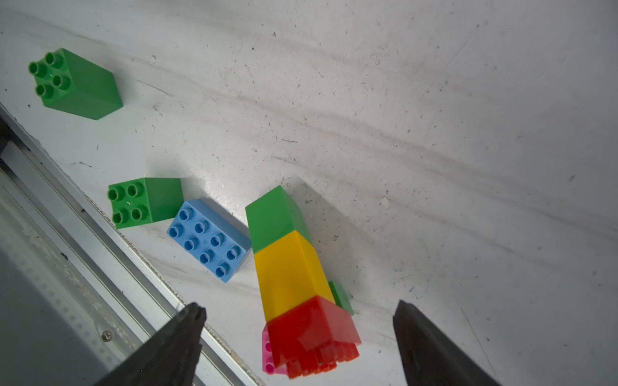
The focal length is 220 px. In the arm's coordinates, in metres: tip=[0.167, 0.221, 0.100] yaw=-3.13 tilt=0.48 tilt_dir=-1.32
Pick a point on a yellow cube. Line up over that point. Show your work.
Yellow cube: at (290, 272)
Spot straight below the gripper: (305, 301)
Error right in the image: about -0.009 m
Error up in the image: about 0.009 m
Image right, in the arm's axes = (cos(yaw), sin(yaw)) = (cos(-3.13), sin(-3.13)) = (-1.000, -0.012)
Image up, in the arm's axes = (-sin(yaw), cos(yaw)) = (0.012, -1.000)
Move = error right * image right + error up * image up = -0.009 * (-1.000, -0.012) + 0.009 * (0.012, -1.000) = (0.009, -0.009) m
Goal = tip + move = (0.167, 0.221) + (0.009, -0.009) = (0.176, 0.212) m
Distance to move = sqrt(0.009^2 + (-0.009)^2) = 0.013 m
Lined up to begin with (within 0.02 m)? 0.013 < 0.02, so yes
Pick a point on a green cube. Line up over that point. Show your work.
Green cube: at (76, 89)
Spot straight below the gripper: (305, 301)
Error right in the image: about -0.178 m
Error up in the image: about 0.123 m
Image right, in the arm's axes = (cos(yaw), sin(yaw)) = (cos(-3.13), sin(-3.13)) = (-1.000, -0.012)
Image up, in the arm's axes = (-sin(yaw), cos(yaw)) = (0.012, -1.000)
Move = error right * image right + error up * image up = -0.178 * (-1.000, -0.012) + 0.123 * (0.012, -1.000) = (0.179, -0.121) m
Goal = tip + move = (0.167, 0.221) + (0.179, -0.121) = (0.346, 0.100) m
Distance to move = sqrt(0.179^2 + (-0.121)^2) = 0.216 m
Lined up to begin with (within 0.02 m)? 0.216 >= 0.02, so no
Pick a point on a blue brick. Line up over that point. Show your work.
Blue brick: at (207, 236)
Spot straight below the gripper: (305, 301)
Error right in the image: about -0.084 m
Error up in the image: about 0.018 m
Image right, in the arm's axes = (cos(yaw), sin(yaw)) = (cos(-3.13), sin(-3.13)) = (-1.000, -0.012)
Image up, in the arm's axes = (-sin(yaw), cos(yaw)) = (0.012, -1.000)
Move = error right * image right + error up * image up = -0.084 * (-1.000, -0.012) + 0.018 * (0.012, -1.000) = (0.084, -0.017) m
Goal = tip + move = (0.167, 0.221) + (0.084, -0.017) = (0.251, 0.204) m
Distance to move = sqrt(0.084^2 + (-0.017)^2) = 0.086 m
Lined up to begin with (within 0.02 m)? 0.086 >= 0.02, so no
